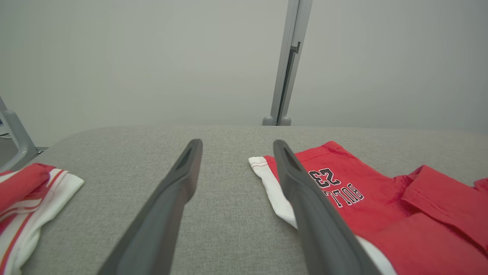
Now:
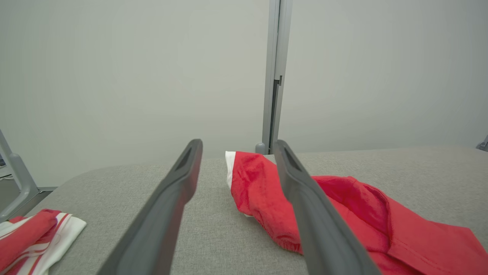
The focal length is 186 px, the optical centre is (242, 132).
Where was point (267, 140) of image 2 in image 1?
[276, 110]
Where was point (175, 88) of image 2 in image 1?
[182, 47]
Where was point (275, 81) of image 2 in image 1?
[292, 48]
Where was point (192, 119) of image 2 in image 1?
[198, 84]
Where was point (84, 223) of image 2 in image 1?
[81, 181]
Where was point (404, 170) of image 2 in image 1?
[428, 151]
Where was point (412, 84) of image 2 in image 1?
[437, 65]
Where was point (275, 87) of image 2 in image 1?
[291, 54]
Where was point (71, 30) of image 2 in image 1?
out of view
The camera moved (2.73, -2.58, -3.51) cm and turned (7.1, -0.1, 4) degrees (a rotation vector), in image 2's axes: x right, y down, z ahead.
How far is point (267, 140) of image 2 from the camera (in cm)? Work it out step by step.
In image 1: (276, 110)
Lens distortion: small
Corrected for the turn = (276, 110) rotated by (-7.1, 0.1, -4) degrees = (275, 131)
Parallax in y = 131 - 140 = -9 px, too small to triangulate
Depth ≈ 75.2 cm
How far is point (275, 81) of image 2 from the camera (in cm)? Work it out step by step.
In image 1: (292, 48)
Lens distortion: small
Corrected for the turn = (292, 48) rotated by (-7.1, 0.1, -4) degrees = (285, 71)
Parallax in x = 285 - 275 = 10 px
Pixels from centre = 285 - 242 = 43 px
Depth = (focal length * move right - pixels from centre * move ahead) / parallax = (186 * 2.73 - 43 * (-3.51)) / 10 = (507.78 - (-150.93)) / 10 = 658.71 / 10 = 65.9 cm
